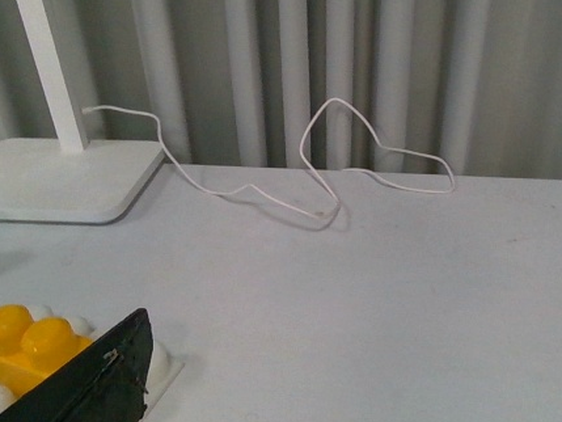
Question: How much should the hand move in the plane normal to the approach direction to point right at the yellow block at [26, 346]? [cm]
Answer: Left 16.0 cm, down 13.3 cm.

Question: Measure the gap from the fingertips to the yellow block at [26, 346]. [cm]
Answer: 24.2 cm.

